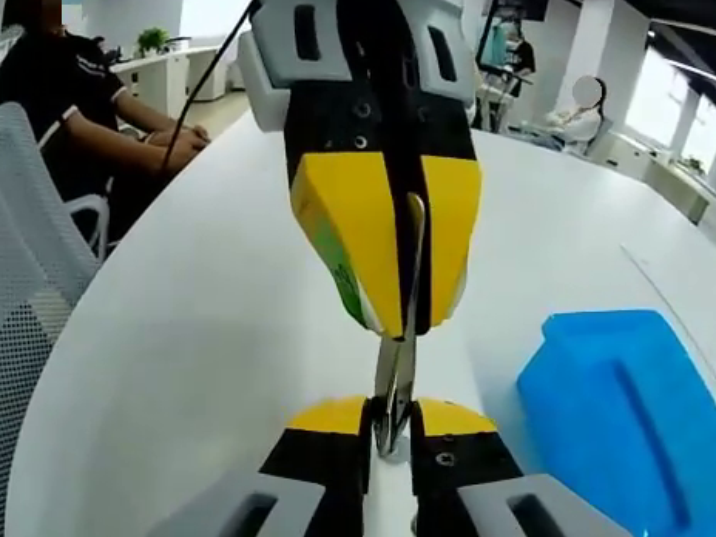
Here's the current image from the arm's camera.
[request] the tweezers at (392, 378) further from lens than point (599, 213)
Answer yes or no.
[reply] no
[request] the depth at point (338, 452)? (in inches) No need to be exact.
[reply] Its depth is about 3 inches.
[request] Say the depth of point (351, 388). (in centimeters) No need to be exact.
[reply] Estimated at 17 centimeters.
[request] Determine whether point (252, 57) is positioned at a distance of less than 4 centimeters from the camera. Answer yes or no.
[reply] no
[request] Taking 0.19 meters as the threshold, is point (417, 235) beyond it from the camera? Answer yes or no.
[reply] no
